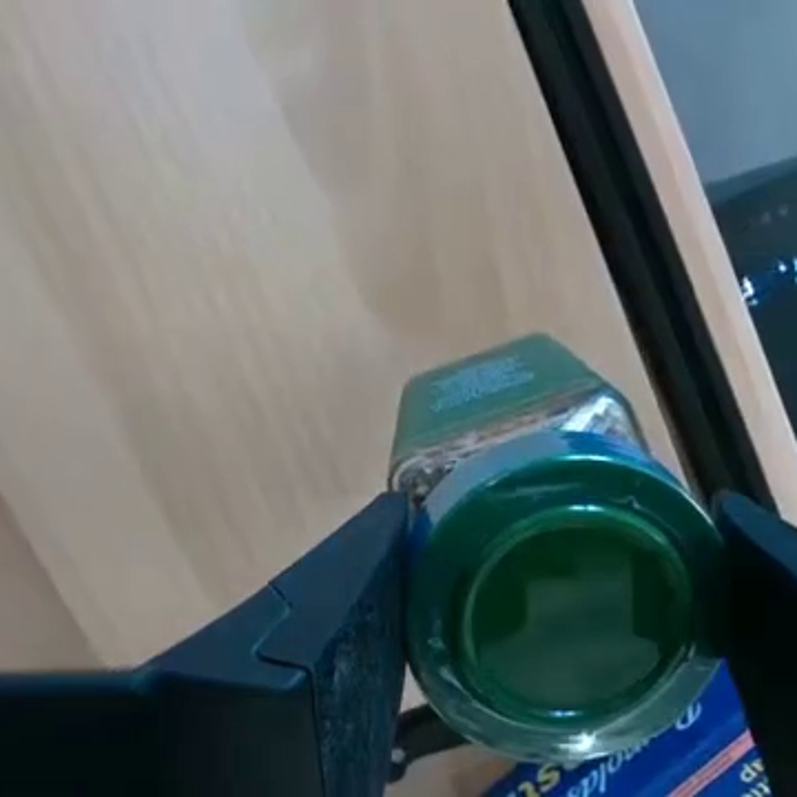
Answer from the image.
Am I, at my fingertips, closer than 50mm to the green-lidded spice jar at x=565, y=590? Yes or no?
yes

